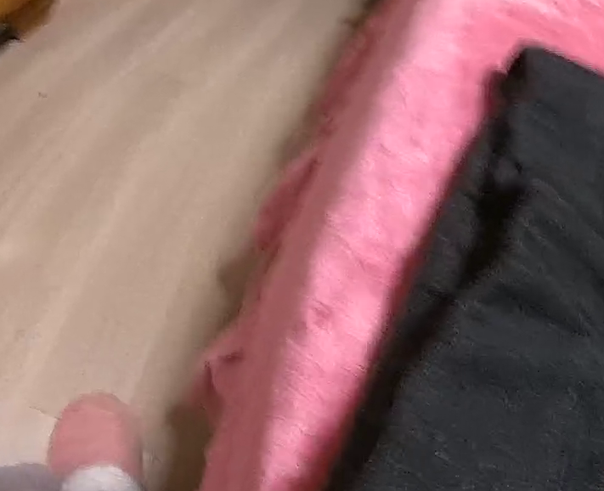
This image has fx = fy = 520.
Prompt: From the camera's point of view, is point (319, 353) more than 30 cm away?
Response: nope

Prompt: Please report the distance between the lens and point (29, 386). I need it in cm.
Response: 55.0

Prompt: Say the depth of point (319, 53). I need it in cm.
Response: 110.5

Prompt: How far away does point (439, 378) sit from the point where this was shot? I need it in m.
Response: 0.118

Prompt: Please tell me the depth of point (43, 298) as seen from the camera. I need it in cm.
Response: 62.2

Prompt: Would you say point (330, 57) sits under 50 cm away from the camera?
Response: nope

